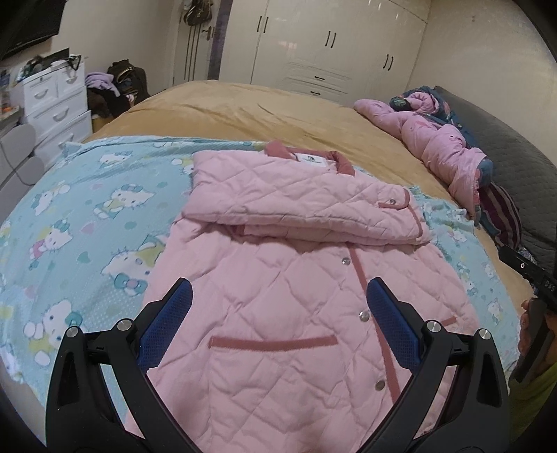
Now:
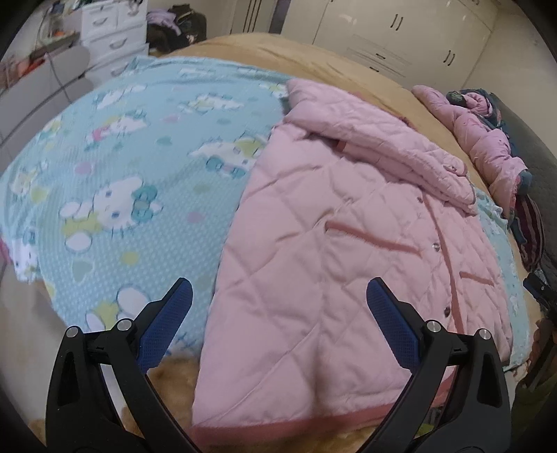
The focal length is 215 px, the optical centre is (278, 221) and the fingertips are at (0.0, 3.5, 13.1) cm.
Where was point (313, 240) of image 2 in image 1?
[196, 361]
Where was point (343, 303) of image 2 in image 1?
[230, 413]
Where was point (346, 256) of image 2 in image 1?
[229, 371]
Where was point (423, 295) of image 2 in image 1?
[337, 384]
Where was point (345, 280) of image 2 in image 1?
[231, 392]
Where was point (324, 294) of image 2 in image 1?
[211, 406]
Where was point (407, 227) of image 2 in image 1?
[318, 310]
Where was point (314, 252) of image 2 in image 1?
[198, 372]
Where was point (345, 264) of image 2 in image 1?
[228, 379]
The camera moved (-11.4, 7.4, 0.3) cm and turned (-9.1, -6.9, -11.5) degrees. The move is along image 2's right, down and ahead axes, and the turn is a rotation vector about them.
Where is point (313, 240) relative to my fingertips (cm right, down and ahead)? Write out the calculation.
Same point in image 1: (196, 361)
Lens distortion: too large to triangulate
Estimated depth ~ 19.0 cm
Right of the camera = (x - centre x) * depth / focal length = (313 - 278) * 19.0 / 215 = 3.1 cm
Down from the camera = (y - centre y) * depth / focal length = (240 - 221) * 19.0 / 215 = 1.7 cm
From the fingertips = (right, down, depth) - fingertips = (3.1, 1.7, 19.0) - (0.0, 3.5, 13.1) = (3.1, -1.8, 5.9) cm
Between the fingers? no
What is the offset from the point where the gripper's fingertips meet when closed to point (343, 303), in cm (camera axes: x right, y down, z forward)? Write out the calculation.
Same point in image 1: (230, 413)
Lens distortion: too large to triangulate
Estimated depth ~ 16.9 cm
Right of the camera ~ 5.5 cm
Down from the camera ~ 7.0 cm
From the fingertips = (right, down, depth) - fingertips = (5.5, 7.0, 16.9) - (0.0, 3.5, 13.1) = (5.5, 3.5, 3.8) cm
Between the fingers? no
